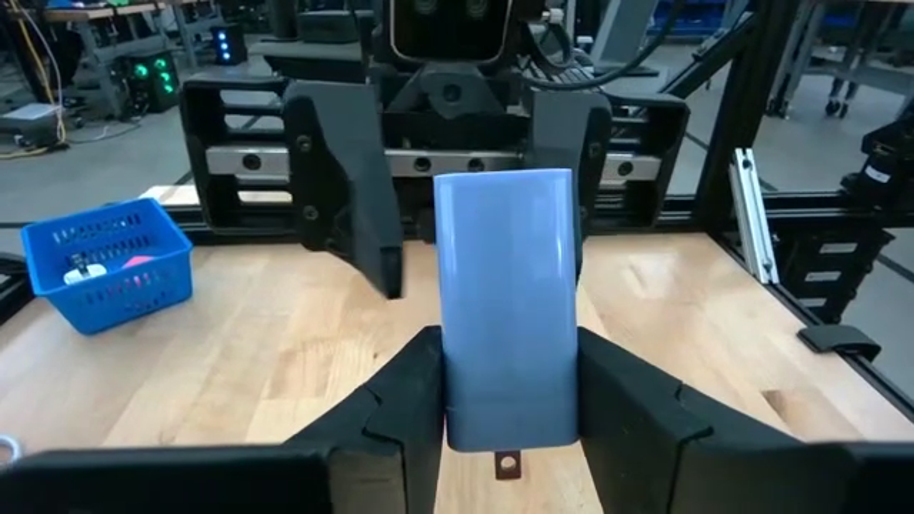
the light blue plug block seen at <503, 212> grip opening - 25mm
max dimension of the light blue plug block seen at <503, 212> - 53mm
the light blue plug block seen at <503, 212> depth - 86mm
